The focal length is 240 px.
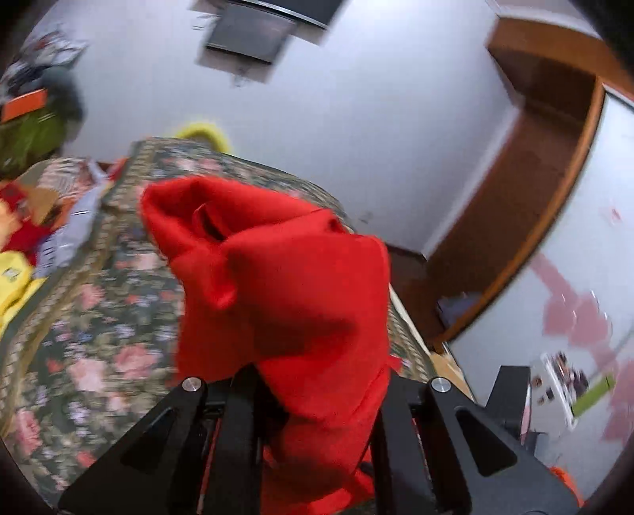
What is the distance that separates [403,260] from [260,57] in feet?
6.384

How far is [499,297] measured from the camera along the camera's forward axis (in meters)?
1.012

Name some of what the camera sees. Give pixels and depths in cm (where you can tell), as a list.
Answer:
- floral bedspread (91, 349)
- red garment (285, 277): 5.6 cm

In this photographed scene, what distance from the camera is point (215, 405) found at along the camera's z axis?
6.1cm

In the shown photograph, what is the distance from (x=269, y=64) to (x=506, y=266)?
81.26 inches

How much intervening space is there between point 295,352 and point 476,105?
2.171m

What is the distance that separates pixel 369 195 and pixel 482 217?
103.7cm

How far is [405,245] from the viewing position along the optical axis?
2.178 m

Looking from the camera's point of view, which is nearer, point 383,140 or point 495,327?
point 495,327

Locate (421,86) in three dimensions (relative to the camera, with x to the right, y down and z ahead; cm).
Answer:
(67.9, -111.0, 120.9)

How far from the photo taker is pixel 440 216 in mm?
2043

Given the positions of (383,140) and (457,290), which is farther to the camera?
(457,290)

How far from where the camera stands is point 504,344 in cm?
92.5

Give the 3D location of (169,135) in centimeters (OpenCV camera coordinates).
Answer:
(-82.7, -67.3, 105.5)

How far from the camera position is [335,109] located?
48.47 inches

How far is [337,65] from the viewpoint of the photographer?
104.9 cm

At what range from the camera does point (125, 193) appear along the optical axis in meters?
0.365
